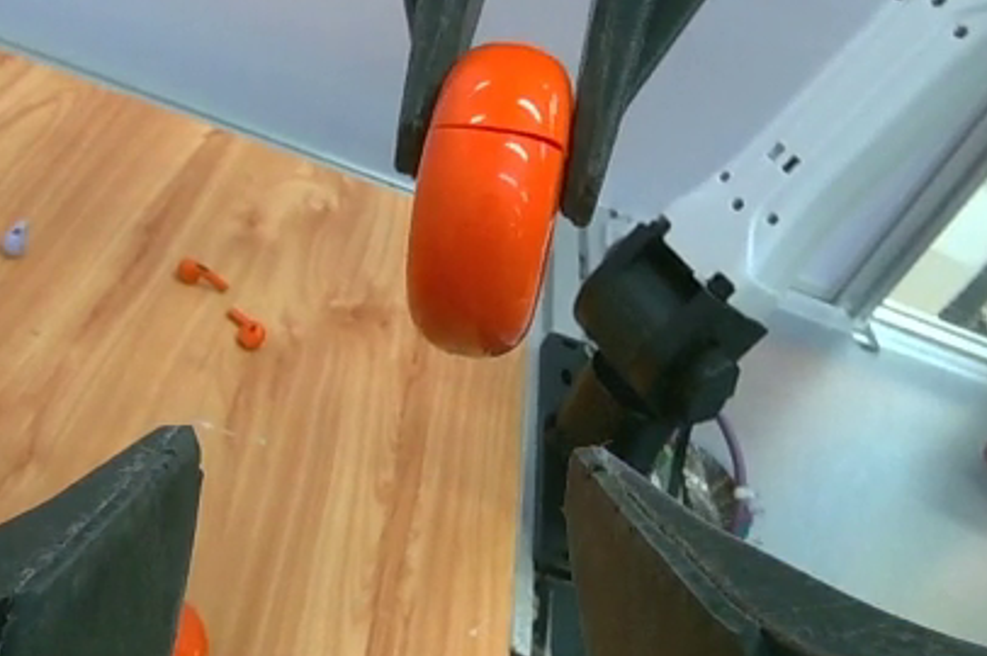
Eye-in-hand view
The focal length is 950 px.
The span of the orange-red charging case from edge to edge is 2.0 cm.
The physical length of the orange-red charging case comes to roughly 4.6 cm.
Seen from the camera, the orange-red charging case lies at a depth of 12.8 cm.
